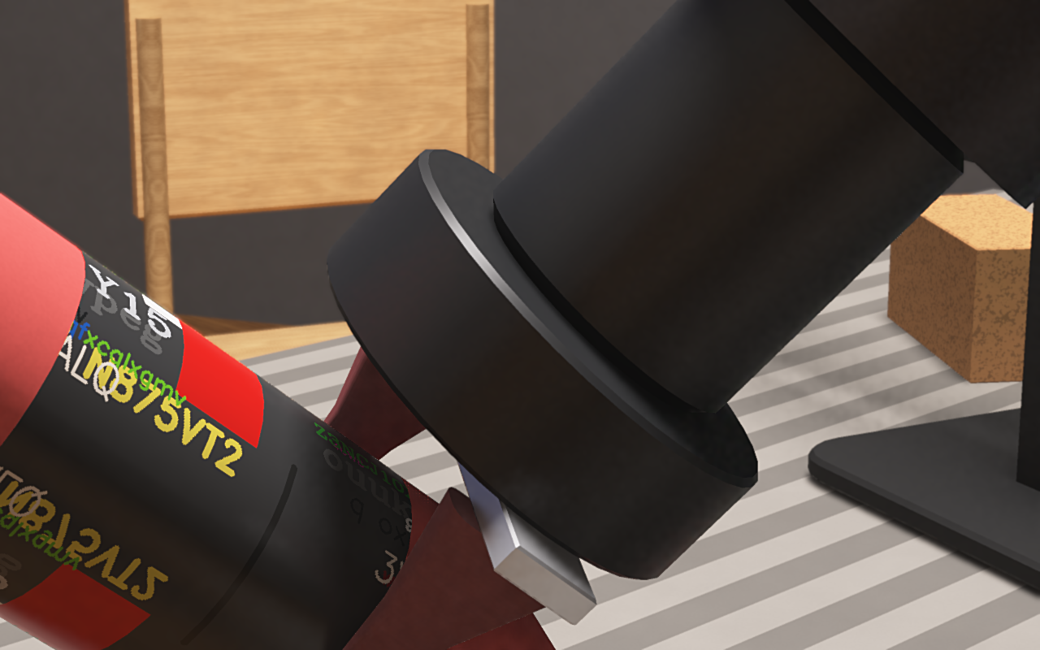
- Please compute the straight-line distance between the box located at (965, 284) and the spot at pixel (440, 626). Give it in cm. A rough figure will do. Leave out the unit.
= 71
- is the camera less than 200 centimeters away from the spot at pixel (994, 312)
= Yep.
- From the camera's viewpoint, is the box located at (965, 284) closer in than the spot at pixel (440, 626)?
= Nope.
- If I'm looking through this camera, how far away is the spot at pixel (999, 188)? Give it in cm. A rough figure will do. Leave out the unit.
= 372
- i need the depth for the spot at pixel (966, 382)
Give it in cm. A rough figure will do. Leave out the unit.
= 103
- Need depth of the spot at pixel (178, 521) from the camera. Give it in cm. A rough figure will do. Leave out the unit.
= 35
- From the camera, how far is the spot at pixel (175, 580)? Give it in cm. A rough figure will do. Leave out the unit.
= 35
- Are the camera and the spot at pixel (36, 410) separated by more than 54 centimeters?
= Nope.
